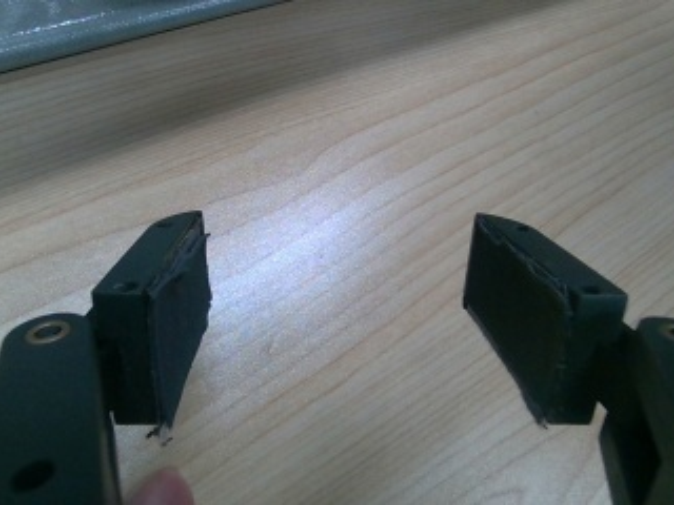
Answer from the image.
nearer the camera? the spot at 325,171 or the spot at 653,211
The spot at 325,171.
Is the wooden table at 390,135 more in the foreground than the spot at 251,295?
Nope.
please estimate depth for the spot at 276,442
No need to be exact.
12cm.
